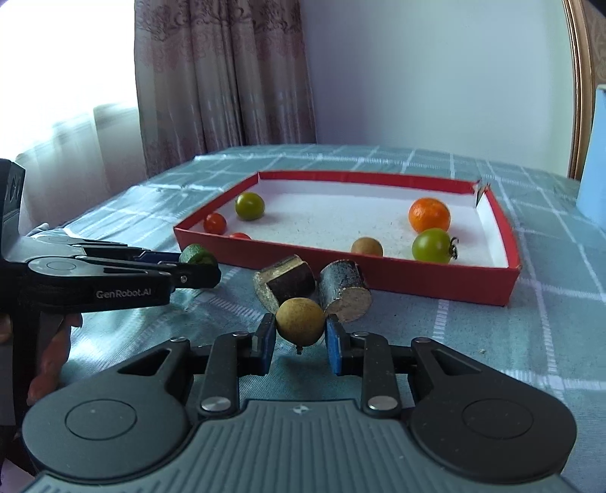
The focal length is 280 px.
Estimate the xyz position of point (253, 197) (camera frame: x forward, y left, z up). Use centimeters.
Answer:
(32.7, 5.4, 6.5)

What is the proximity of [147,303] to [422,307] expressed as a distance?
18.0 centimetres

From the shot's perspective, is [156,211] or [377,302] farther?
[156,211]

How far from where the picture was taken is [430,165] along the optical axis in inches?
18.93

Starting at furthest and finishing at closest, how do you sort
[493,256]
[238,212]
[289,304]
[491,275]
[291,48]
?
[291,48], [238,212], [493,256], [491,275], [289,304]

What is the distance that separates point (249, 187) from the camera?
39.4 cm

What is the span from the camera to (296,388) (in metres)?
0.145

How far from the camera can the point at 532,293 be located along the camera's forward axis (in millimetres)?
176

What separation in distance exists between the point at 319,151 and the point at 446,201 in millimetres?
390

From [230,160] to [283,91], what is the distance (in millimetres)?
790

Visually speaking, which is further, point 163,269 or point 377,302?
point 377,302

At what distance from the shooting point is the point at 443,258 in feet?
0.677

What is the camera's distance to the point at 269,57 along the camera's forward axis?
3.578ft

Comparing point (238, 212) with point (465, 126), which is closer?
point (238, 212)

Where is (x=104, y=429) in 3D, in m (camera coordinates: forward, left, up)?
(0.039, 0.040, -0.037)

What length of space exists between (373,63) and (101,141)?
1.143 m

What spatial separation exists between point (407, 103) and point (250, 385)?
120.4 centimetres

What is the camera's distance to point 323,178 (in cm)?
37.8

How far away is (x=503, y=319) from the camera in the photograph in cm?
16.3

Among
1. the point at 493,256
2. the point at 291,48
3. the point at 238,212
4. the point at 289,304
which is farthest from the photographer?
the point at 291,48

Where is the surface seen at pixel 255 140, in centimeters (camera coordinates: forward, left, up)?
(113.4, 18.7, 47.9)

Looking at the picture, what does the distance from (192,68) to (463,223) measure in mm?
1045

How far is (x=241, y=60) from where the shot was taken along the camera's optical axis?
0.954 meters
